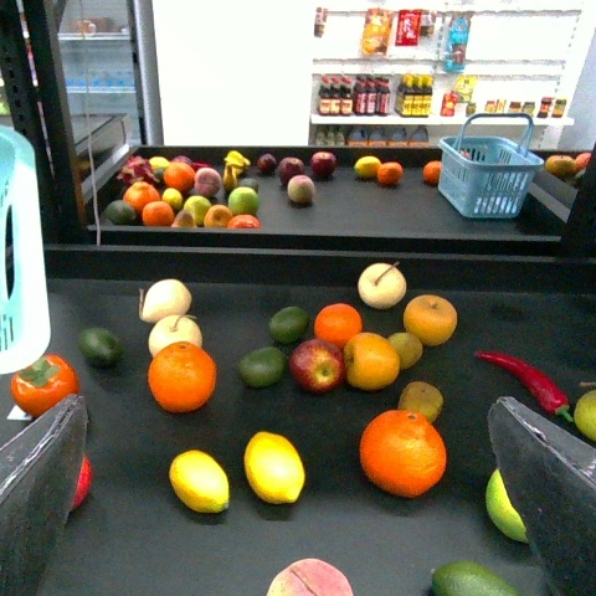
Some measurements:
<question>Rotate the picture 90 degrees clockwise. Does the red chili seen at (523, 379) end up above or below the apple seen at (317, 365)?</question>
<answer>Below.</answer>
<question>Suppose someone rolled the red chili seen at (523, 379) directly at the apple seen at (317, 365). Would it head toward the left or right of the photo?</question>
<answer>Left.</answer>
